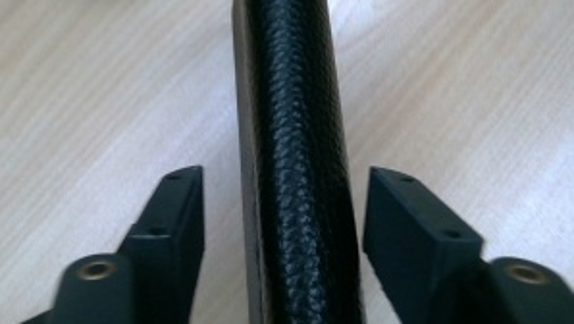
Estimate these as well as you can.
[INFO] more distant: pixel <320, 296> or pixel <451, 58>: Pixel <451, 58>.
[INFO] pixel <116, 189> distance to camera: 7.3 inches.
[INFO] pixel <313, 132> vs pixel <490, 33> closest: Pixel <313, 132>.
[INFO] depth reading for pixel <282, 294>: 3.2 inches.
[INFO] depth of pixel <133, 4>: 8.5 inches.
